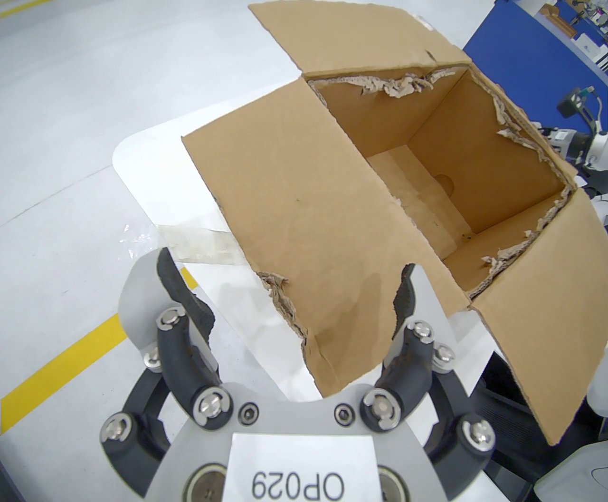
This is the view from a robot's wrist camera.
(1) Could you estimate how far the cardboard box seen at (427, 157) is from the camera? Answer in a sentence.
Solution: From the viewpoint of this photo, the cardboard box seen at (427, 157) is 40.7 cm away.
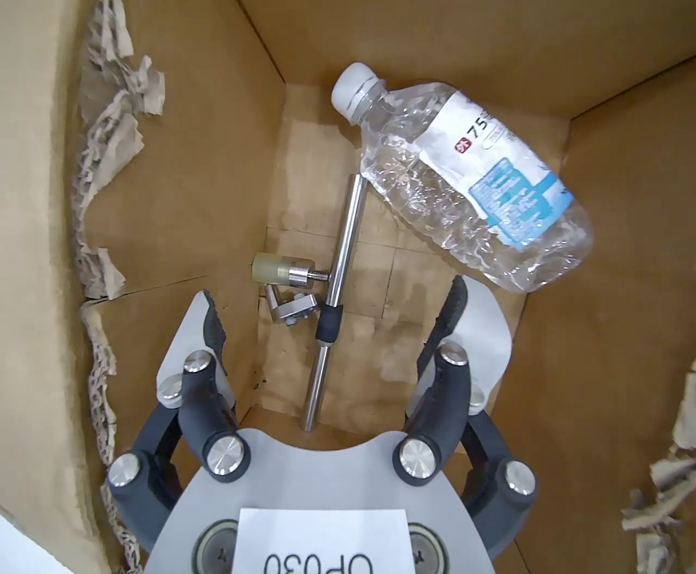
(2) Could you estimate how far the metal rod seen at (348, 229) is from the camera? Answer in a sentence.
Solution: From the viewpoint of this photo, the metal rod seen at (348, 229) is 20.4 cm away.
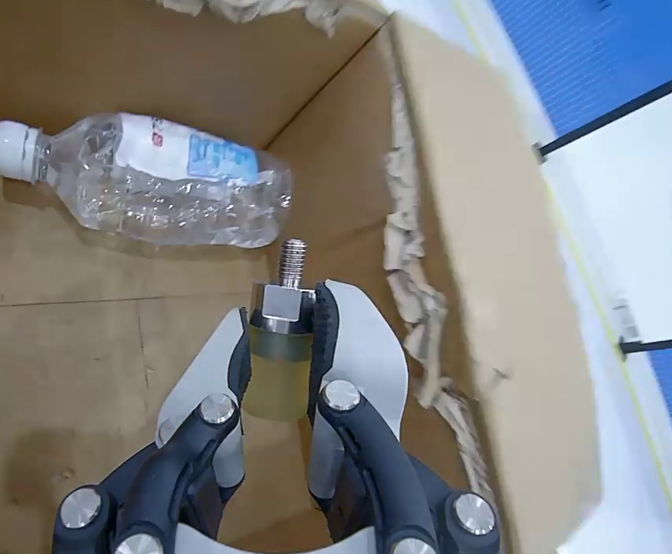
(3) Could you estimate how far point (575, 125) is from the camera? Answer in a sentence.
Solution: From the viewpoint of this photo, point (575, 125) is 244.6 cm away.
